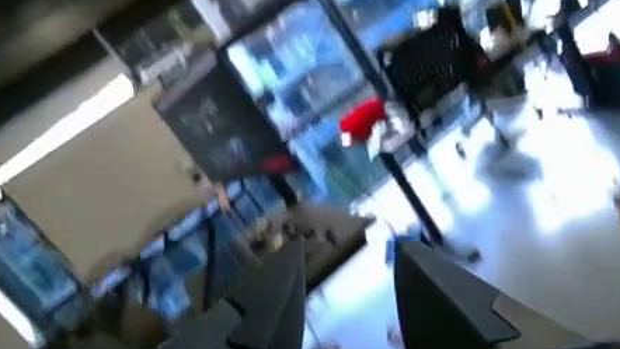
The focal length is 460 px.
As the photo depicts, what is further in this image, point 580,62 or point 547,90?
point 547,90

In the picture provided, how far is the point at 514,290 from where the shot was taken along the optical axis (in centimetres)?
205.8

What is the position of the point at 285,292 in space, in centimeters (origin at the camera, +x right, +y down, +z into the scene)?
(-0.4, 2.0, 7.6)

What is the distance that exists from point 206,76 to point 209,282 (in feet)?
1.78

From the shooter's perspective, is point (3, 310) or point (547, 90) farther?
point (547, 90)

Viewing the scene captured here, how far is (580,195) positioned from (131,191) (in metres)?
2.70

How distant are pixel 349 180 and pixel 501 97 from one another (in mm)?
1502

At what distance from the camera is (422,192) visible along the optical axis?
356.2 cm

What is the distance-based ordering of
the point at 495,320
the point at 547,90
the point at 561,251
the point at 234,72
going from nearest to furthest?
1. the point at 495,320
2. the point at 234,72
3. the point at 561,251
4. the point at 547,90

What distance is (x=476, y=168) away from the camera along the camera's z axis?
10.849 feet

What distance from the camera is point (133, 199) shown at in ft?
10.08

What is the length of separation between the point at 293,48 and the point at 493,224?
2034 millimetres

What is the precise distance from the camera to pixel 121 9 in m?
3.23

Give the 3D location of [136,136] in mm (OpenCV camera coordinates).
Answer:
(-1170, -255, 3065)

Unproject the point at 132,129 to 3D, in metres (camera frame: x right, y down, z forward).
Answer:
(-1.194, -0.301, 3.055)

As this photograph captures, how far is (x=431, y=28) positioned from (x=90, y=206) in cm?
236.8

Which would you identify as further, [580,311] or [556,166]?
[556,166]

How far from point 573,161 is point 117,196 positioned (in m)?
2.86

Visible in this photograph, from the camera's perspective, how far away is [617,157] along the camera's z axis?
2.44m

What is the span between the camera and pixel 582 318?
171.4cm

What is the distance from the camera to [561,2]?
2.63 m

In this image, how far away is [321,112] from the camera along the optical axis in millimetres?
3748

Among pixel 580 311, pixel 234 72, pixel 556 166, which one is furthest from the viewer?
pixel 556 166
